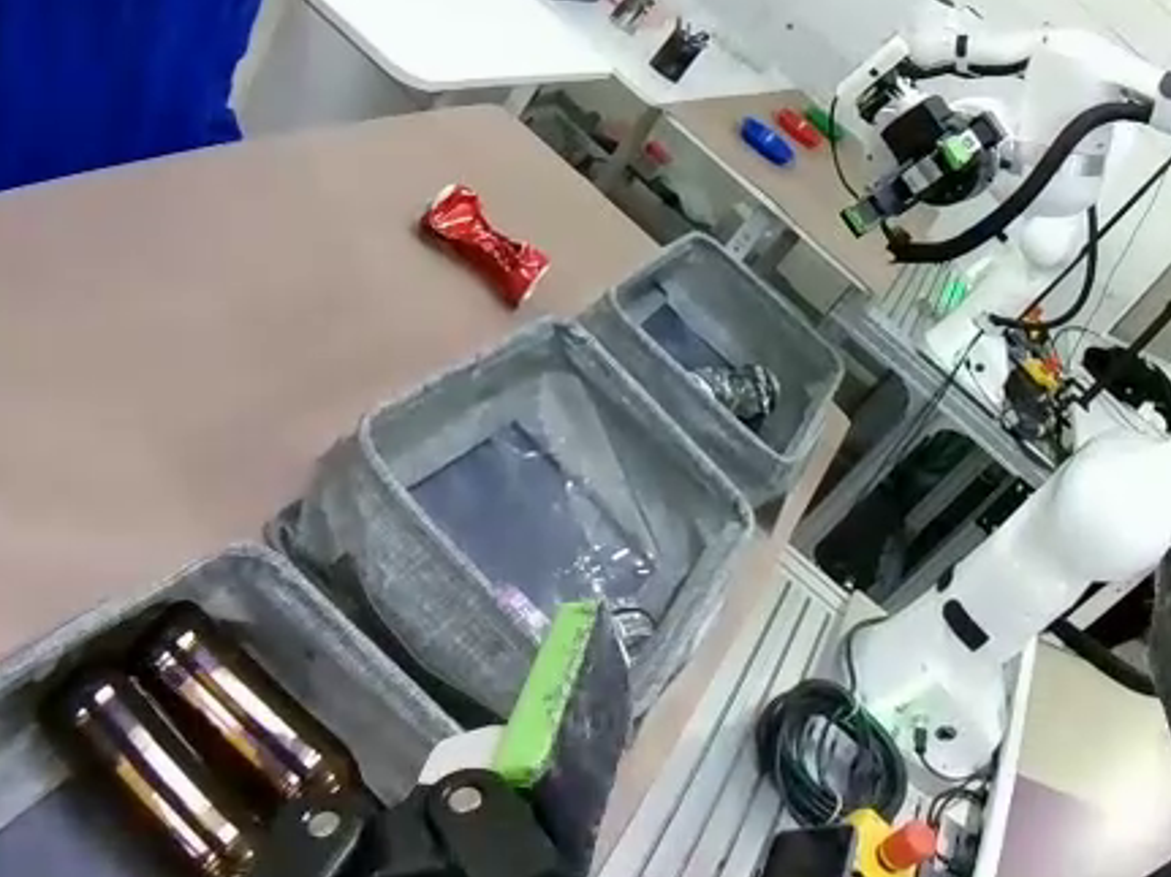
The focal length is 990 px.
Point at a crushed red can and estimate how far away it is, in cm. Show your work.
Position in the image: (514, 264)
Endpoints: (436, 200), (535, 286)
Apparent size = sqrt((535 - 436)^2 + (286 - 200)^2) = 131 px
True size: about 12.0 cm
Distance = focal length * true size / apparent size = 990 * 12.0 / 131 = 90.7 cm
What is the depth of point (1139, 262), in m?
2.828
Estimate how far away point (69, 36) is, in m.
0.563
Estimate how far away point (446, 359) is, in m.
0.769
